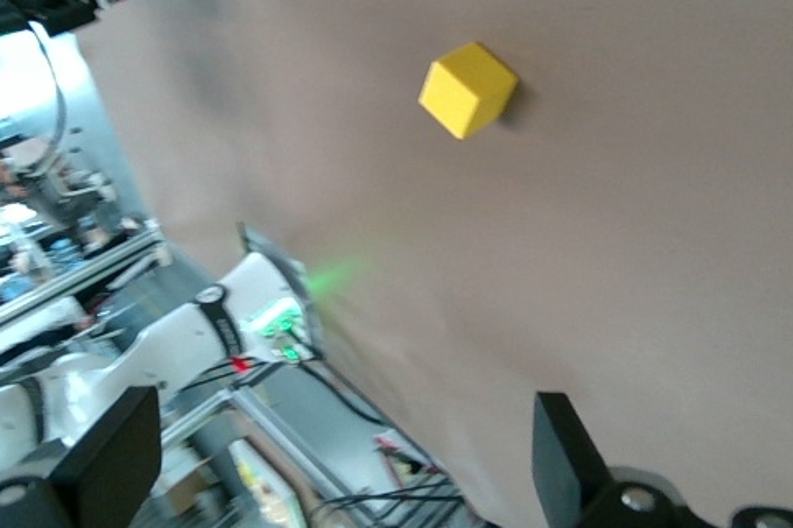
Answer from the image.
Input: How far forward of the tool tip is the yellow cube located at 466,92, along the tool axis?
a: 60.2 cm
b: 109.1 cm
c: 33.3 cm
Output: c
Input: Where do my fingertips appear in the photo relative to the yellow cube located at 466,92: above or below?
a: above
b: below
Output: b
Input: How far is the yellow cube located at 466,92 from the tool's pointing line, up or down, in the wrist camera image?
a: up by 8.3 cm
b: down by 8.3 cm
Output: a
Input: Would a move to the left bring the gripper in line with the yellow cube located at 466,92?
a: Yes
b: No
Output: b
